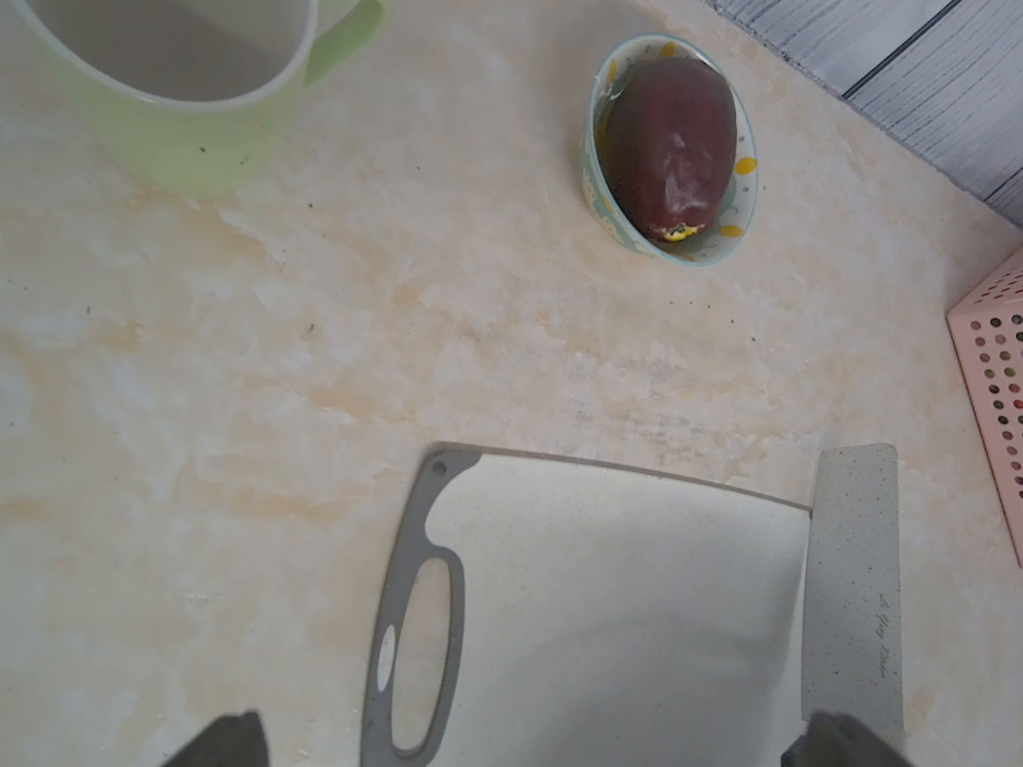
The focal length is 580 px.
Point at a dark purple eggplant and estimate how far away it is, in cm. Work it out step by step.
Position in the image: (672, 127)
Opposite edges: (605, 140), (734, 159)
Size in pixels = sqrt((734 - 605)^2 + (159 - 140)^2) = 130 px
Actual size ≈ 6.9 cm
Depth = focal length * actual size / size in pixels = 580 * 6.9 / 130 = 30.8 cm
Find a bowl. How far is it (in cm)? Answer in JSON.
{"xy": [718, 238], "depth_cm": 34.0}
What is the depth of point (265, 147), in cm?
22.3
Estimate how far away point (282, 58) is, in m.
0.202
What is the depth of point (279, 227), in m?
0.272
